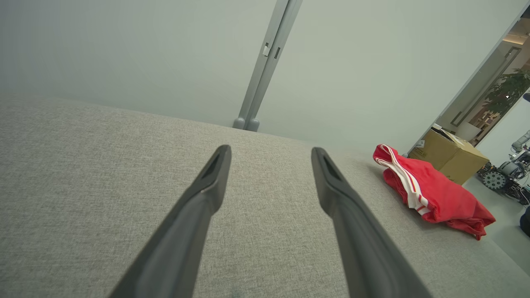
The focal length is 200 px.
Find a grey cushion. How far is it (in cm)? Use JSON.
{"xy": [102, 164], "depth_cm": 19.9}
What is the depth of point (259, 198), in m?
0.238
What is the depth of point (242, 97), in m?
0.666
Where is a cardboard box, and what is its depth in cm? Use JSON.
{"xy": [453, 156], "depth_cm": 94.1}
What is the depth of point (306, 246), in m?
0.206
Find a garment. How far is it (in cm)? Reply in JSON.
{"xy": [444, 203], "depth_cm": 31.5}
